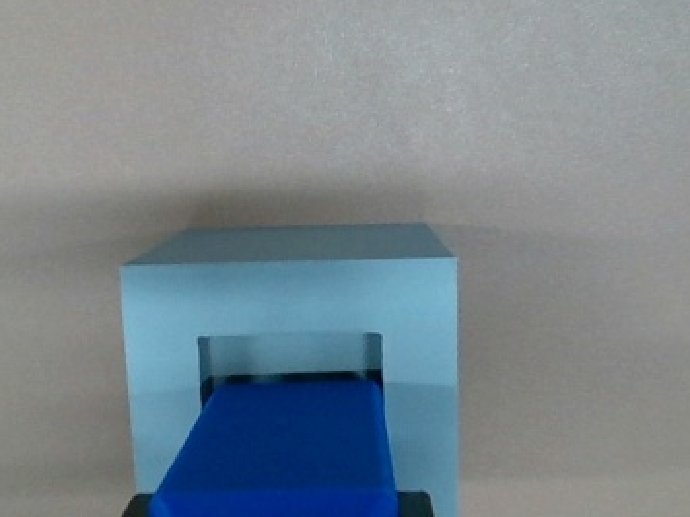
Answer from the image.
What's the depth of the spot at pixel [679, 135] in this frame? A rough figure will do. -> 27cm
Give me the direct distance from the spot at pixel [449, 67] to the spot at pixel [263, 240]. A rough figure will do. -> 9cm
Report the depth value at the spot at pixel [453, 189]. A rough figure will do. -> 27cm
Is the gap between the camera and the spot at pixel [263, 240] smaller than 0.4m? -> Yes
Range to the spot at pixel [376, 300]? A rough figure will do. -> 20cm
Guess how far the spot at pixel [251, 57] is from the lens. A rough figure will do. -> 27cm
